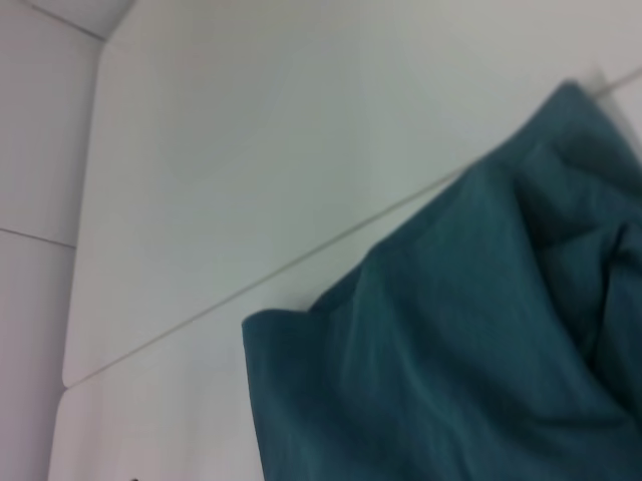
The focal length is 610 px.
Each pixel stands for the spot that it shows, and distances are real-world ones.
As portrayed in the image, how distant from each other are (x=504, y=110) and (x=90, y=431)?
57.7cm

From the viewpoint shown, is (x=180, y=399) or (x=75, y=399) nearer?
(x=180, y=399)

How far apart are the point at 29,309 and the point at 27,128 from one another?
0.920ft

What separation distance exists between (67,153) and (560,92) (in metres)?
0.830

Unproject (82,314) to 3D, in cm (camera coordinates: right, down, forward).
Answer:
(-32.0, 9.4, 80.5)

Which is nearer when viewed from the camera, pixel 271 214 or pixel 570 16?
pixel 570 16

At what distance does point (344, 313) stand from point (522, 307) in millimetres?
128

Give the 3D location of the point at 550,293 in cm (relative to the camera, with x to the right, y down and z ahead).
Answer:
(10.7, 2.4, 29.2)

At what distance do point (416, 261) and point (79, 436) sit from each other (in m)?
0.530

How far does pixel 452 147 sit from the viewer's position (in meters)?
0.383

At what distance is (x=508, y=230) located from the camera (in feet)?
1.046

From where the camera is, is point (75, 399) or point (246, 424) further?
point (75, 399)

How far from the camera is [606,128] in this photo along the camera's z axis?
0.304 meters

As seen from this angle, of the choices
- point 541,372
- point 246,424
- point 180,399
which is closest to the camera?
point 541,372

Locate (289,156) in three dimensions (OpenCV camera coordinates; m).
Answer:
(-0.032, -0.074, 0.525)

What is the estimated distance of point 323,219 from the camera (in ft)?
1.519

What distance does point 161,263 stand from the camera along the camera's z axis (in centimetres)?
66.5

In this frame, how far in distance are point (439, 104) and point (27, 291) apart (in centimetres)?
68.7

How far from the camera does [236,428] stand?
47.9 centimetres

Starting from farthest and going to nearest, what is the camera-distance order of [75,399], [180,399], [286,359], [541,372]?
1. [75,399]
2. [180,399]
3. [286,359]
4. [541,372]

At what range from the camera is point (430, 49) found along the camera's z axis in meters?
0.424

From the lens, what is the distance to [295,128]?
20.80 inches

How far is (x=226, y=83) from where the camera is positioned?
2.166ft
